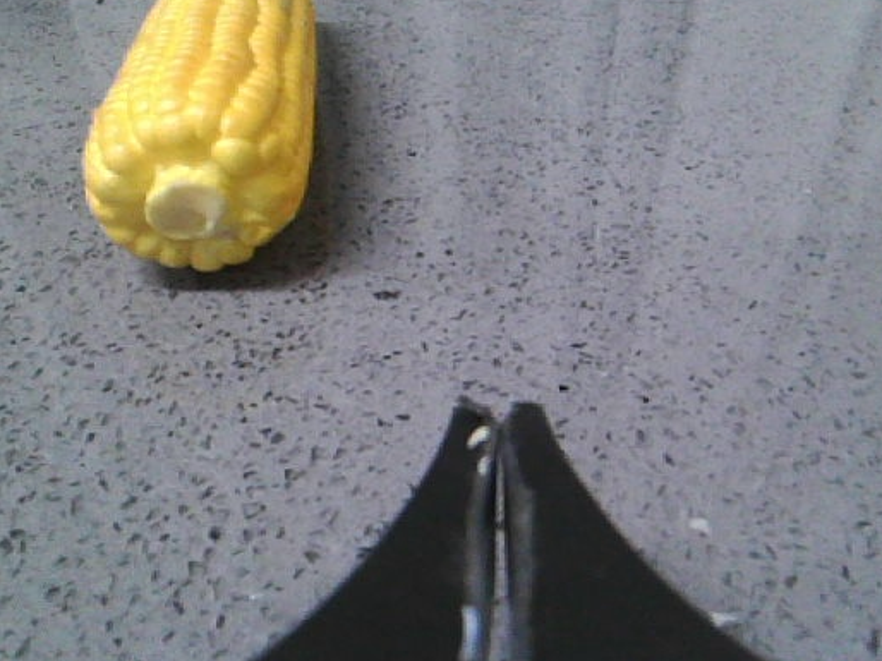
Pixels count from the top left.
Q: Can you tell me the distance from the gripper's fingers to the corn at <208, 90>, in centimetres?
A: 11.4
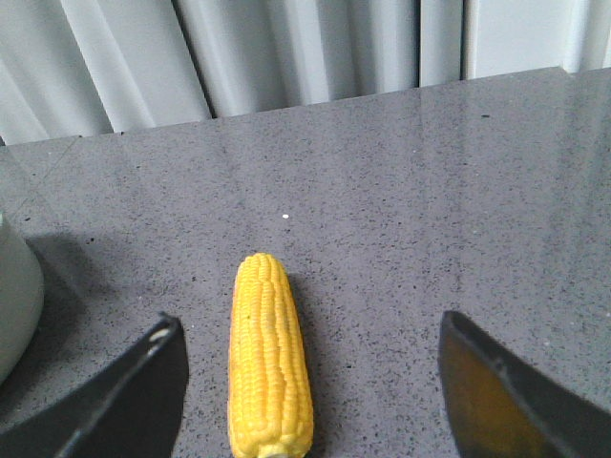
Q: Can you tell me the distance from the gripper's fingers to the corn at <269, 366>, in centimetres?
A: 17.1
